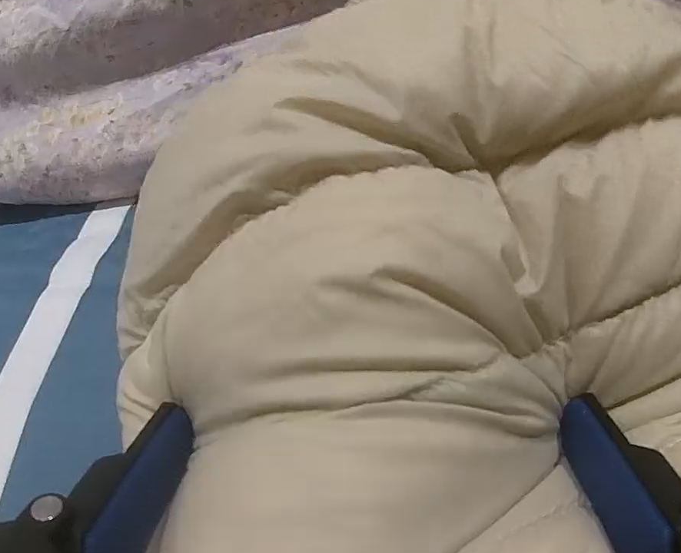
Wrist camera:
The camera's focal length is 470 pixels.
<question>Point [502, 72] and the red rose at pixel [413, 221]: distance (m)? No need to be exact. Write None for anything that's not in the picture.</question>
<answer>None</answer>
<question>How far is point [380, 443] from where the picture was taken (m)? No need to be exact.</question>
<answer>Maybe 0.08 m.</answer>
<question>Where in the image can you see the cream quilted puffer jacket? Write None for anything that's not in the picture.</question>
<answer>[457, 257]</answer>
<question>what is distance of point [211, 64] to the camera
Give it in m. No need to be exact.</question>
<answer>It's about 0.23 m away.</answer>
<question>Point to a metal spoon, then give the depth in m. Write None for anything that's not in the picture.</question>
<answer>None</answer>
